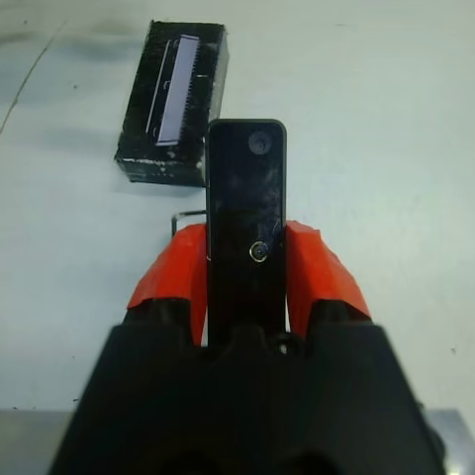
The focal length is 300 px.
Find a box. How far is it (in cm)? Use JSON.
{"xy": [179, 79], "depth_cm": 18.7}
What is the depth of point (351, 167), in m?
0.193
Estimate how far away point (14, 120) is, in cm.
22.5
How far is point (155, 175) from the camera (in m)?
0.188
